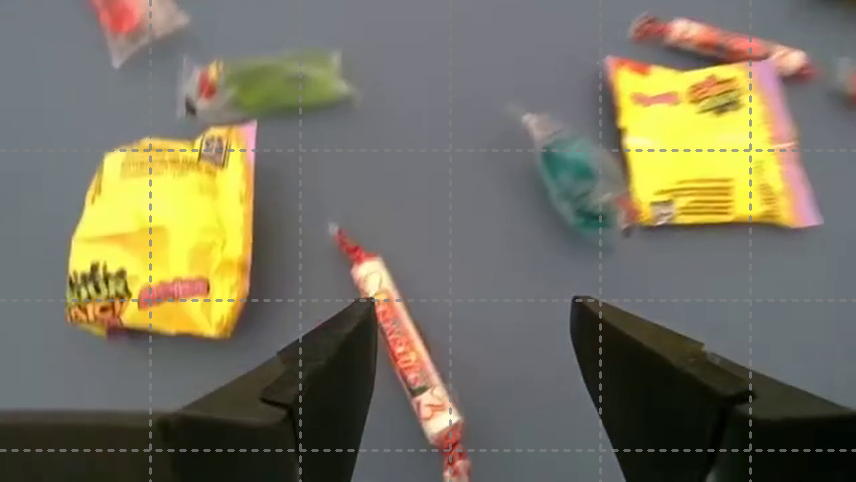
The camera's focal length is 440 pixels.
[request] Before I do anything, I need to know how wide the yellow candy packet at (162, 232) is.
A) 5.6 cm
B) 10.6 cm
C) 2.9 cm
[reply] A) 5.6 cm
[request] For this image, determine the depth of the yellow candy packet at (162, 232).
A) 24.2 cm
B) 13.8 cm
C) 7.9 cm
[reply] B) 13.8 cm
